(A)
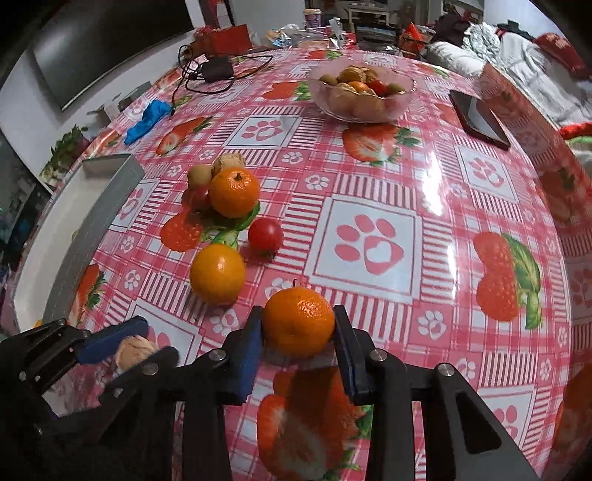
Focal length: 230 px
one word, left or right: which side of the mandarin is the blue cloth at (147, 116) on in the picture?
left
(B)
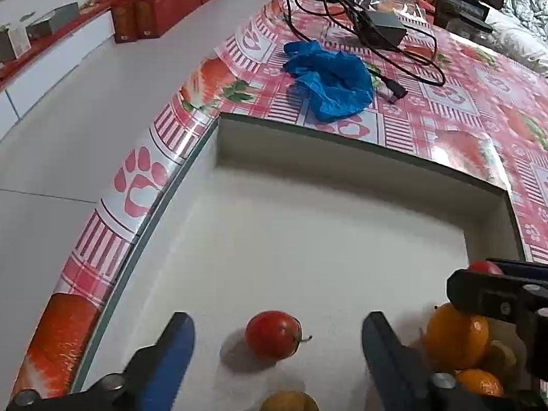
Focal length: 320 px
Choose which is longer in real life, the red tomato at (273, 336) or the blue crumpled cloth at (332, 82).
blue crumpled cloth
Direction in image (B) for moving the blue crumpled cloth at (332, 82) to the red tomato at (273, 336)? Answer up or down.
down
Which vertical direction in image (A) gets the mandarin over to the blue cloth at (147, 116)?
up
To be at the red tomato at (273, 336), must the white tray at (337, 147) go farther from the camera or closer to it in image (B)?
closer
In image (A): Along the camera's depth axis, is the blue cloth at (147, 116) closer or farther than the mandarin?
farther
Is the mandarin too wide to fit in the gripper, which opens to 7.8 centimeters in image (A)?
No.
